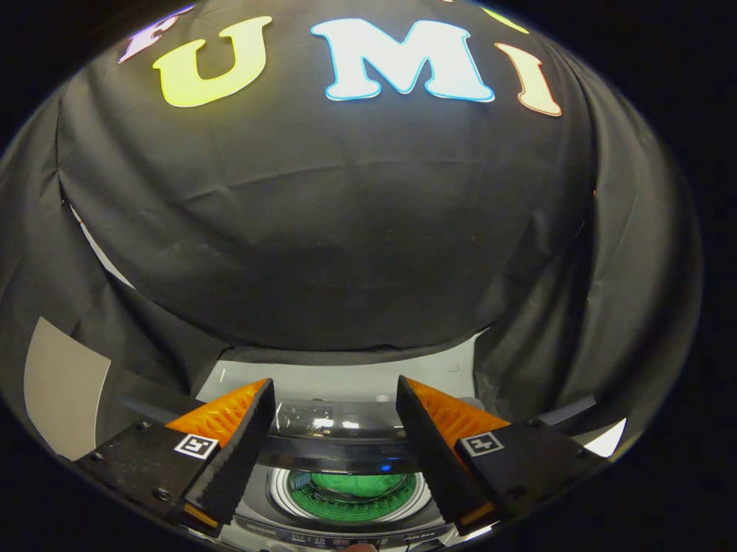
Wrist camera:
depth diff pixel (186, 336) - pixel (159, 240): 9.0 inches.
pixel (159, 240) distance from pixel (186, 336): 19.5 inches.
nearest to cam (pixel (219, 372)|pixel (149, 264)): Pixel (149, 264).
